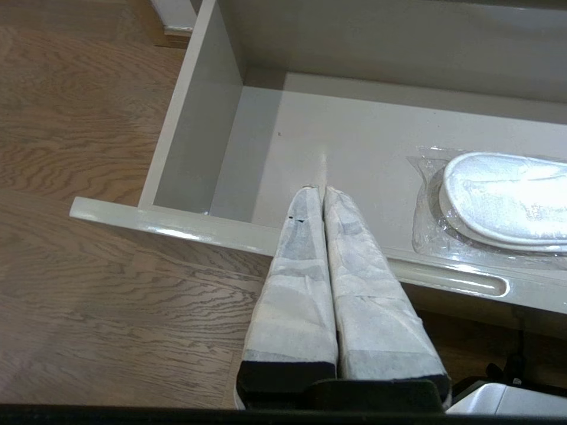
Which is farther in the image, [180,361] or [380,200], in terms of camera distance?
[180,361]

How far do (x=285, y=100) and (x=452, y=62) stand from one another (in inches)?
9.03

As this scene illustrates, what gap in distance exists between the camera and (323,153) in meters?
0.544

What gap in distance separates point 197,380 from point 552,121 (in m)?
0.817

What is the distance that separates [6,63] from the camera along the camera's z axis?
3.906 feet

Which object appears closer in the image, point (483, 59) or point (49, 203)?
point (483, 59)

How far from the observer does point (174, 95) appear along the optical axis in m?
0.426

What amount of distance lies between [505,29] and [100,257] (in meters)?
0.943

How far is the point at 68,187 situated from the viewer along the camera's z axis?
1.034 meters

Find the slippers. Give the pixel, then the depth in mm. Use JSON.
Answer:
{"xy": [544, 198], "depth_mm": 453}

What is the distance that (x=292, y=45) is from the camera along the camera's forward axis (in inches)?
20.52

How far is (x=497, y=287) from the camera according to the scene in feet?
1.055

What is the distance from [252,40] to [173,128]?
19.9 centimetres

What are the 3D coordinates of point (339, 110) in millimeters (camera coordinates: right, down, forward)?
(81, -149, 559)

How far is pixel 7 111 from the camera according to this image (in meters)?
1.139

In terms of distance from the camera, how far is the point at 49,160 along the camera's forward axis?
1066 millimetres

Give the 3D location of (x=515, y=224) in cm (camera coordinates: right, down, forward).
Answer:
(27.4, 1.4, 44.8)
